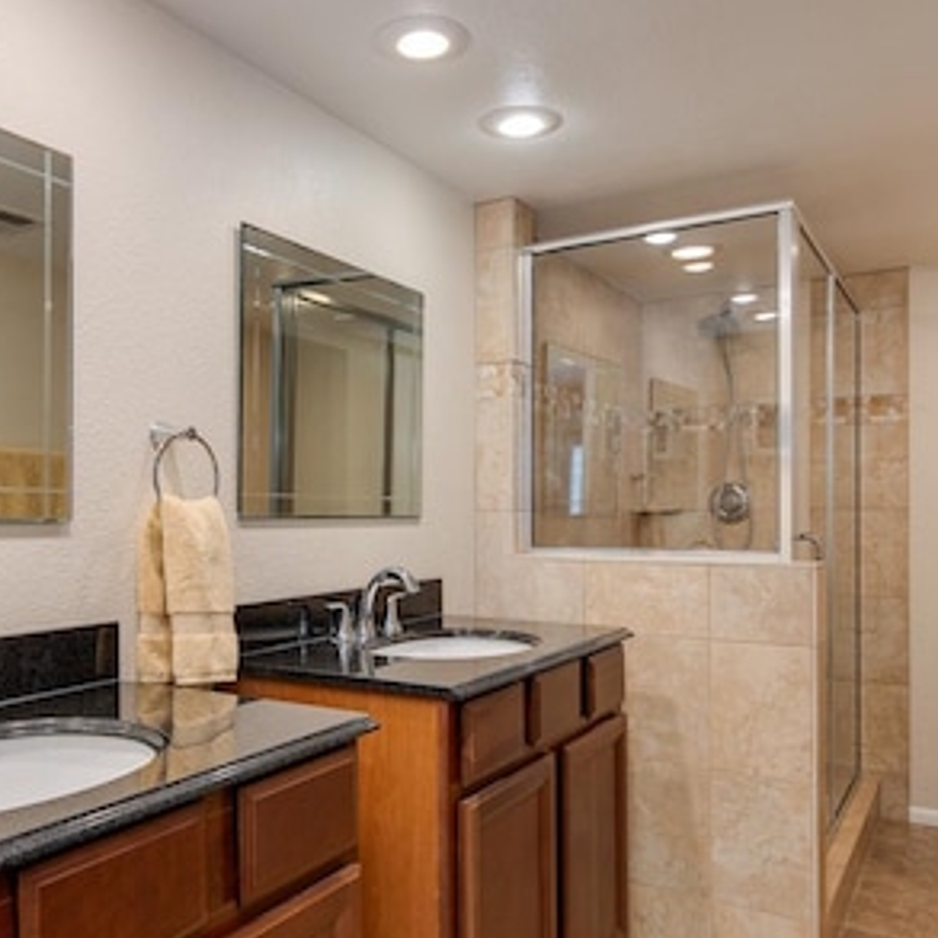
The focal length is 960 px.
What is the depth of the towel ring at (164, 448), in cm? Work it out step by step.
Endpoints: (159, 425), (159, 497)
True size ≈ 14.0 cm
Size in pixels = 497 - 425 = 72 px
Depth = focal length × true size / size in pixels = 960 × 14.0 / 72 = 186.7 cm
